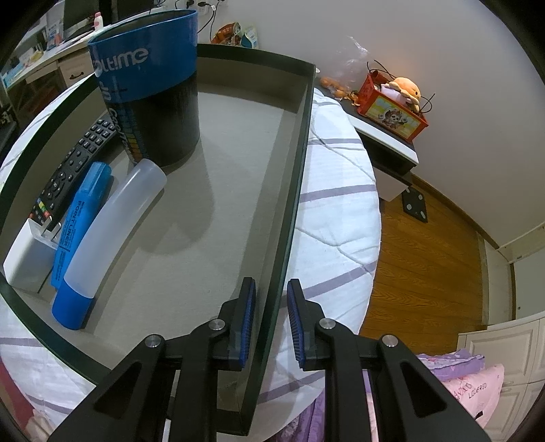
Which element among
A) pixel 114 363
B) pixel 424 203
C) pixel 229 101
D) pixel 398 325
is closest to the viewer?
pixel 114 363

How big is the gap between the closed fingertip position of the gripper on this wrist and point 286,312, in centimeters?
1.9

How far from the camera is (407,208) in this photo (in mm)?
1186

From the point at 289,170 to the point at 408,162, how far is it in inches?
38.32

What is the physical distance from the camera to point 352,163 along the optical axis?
199 mm

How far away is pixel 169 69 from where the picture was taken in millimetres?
80

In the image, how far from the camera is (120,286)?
113mm

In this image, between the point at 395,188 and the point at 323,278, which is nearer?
the point at 323,278

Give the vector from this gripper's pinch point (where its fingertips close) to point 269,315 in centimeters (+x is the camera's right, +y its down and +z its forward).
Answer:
(-0.1, 0.2, -3.6)

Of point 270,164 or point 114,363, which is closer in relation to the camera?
point 114,363

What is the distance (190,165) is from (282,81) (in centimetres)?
14.2

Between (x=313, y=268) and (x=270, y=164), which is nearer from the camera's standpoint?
(x=313, y=268)

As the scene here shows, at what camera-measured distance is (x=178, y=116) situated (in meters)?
0.117

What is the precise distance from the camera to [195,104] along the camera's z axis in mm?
127

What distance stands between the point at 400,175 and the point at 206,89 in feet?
3.349

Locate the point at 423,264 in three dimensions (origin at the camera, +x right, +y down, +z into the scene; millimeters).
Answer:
(1010, 203, 1086)

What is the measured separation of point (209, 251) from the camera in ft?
0.441

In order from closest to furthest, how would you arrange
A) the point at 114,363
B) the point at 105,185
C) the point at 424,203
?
the point at 114,363 → the point at 105,185 → the point at 424,203

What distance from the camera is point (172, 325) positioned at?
113mm

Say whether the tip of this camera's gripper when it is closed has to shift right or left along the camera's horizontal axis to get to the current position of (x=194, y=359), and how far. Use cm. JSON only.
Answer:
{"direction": "left", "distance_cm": 2.6}

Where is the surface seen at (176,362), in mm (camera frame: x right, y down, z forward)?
(-35, 49, 62)

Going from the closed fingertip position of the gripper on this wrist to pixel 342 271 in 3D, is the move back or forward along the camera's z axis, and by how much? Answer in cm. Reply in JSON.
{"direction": "forward", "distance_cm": 2.4}

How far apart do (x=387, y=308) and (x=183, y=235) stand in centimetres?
111.5

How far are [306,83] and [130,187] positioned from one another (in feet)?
0.647

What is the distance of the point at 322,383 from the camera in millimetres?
117

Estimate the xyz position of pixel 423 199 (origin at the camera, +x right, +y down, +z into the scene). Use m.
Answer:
(1.192, -0.261, 1.279)

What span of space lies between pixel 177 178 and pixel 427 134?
4.663ft
